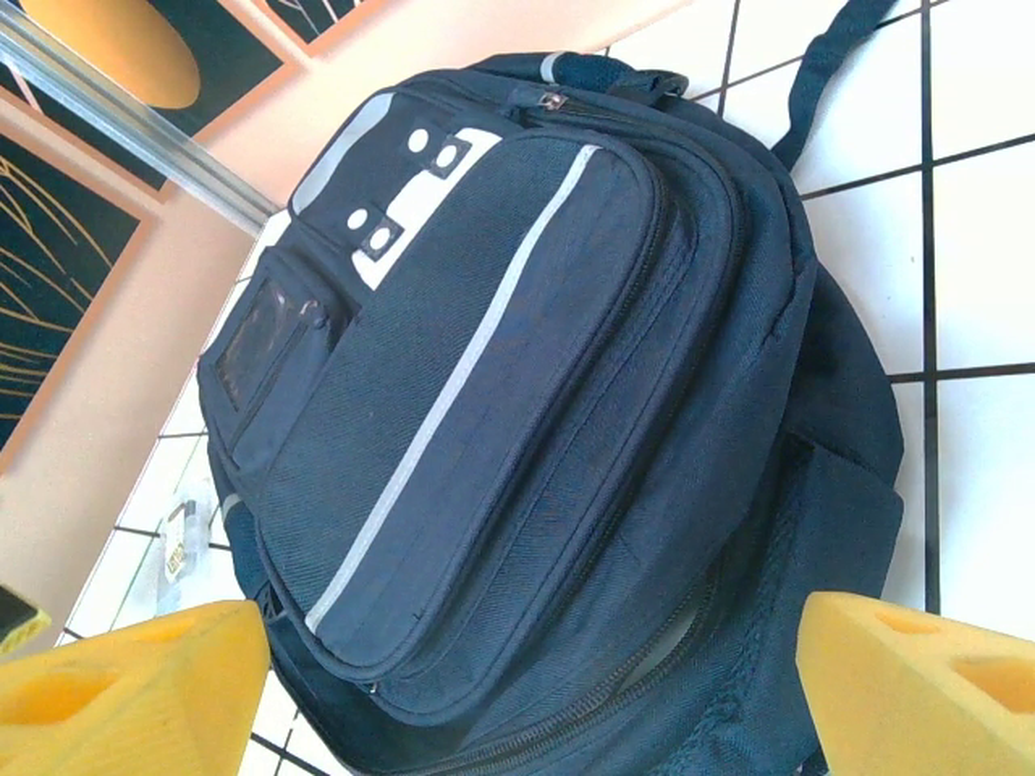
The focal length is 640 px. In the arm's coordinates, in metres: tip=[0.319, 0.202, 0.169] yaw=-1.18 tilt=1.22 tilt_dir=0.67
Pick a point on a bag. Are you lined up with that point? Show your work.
Bag: at (547, 403)
Where the gripper would land if it went straight down: (845, 759)
Error right in the picture ≈ -0.039 m
Error up in the picture ≈ 0.097 m
Picture right, in the arm's axes = (cos(yaw), sin(yaw)) = (cos(-1.18), sin(-1.18)) = (0.381, -0.925)
Picture up, in the arm's axes = (-sin(yaw), cos(yaw)) = (0.925, 0.381)
Move = error right · picture right + error up · picture up = -0.039 · (0.381, -0.925) + 0.097 · (0.925, 0.381) = (0.075, 0.073) m
Goal = tip + move = (0.319, 0.202) + (0.075, 0.073) = (0.394, 0.275) m
Distance to move = √(0.075² + 0.073²) = 0.105 m
Lined up (within 0.02 m)? 0.105 ≥ 0.02, so no
